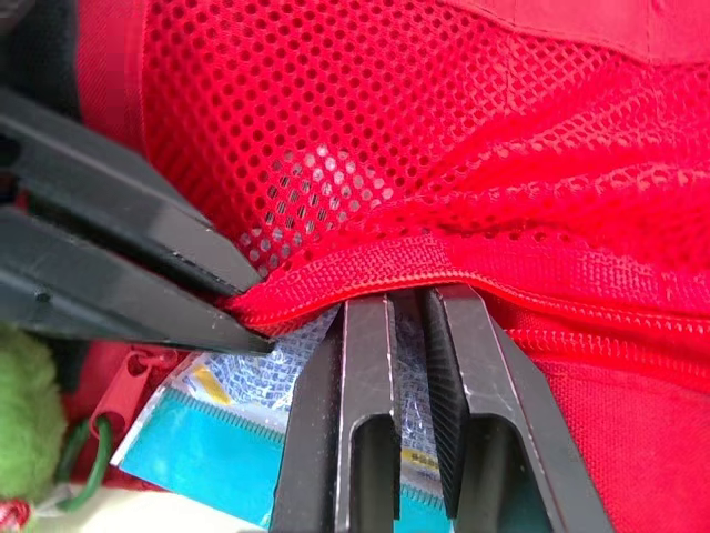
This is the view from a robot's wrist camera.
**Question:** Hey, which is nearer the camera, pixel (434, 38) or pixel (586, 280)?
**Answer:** Pixel (586, 280)

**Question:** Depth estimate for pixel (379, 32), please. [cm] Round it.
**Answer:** About 11 centimeters

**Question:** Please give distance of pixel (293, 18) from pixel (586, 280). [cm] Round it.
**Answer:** About 9 centimeters

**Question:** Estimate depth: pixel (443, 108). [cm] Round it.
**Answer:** About 11 centimeters

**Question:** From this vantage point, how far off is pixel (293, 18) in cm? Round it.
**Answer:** About 11 centimeters

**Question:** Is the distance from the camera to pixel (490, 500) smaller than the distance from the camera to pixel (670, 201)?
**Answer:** Yes

